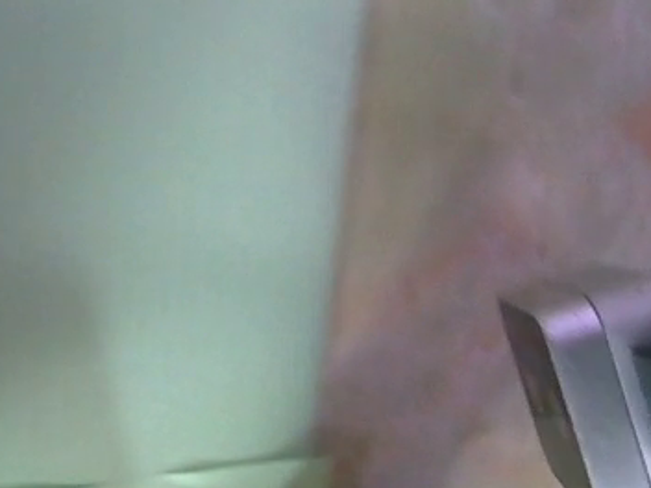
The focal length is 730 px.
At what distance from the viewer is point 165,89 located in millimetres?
125

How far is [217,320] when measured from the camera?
140mm

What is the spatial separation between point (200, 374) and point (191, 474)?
0.068 feet

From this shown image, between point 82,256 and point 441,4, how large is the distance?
4.16 inches

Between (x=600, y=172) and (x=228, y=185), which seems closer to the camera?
(x=228, y=185)

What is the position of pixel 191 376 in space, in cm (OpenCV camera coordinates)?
(-2.6, 2.5, 13.7)

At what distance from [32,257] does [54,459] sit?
0.115 ft

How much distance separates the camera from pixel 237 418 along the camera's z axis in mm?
147

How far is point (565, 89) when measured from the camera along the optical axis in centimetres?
22.3

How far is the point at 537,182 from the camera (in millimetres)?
219

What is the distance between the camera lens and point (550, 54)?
0.214m

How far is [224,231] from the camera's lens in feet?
0.453

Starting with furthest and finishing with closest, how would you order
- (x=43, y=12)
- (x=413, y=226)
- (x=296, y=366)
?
(x=413, y=226), (x=296, y=366), (x=43, y=12)

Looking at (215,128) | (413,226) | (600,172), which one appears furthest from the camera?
(600,172)

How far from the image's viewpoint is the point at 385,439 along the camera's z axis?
0.184m

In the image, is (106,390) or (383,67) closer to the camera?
(106,390)

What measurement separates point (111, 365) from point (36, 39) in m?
0.054

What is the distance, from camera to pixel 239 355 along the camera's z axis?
145mm

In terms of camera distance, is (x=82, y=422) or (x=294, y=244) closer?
(x=82, y=422)

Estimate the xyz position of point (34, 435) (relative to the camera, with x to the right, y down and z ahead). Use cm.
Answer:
(-4.8, 3.2, 11.5)

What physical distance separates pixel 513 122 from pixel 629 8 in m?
0.074

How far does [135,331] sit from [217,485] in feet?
0.132

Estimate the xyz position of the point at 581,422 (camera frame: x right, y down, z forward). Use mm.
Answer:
(43, 30, 122)
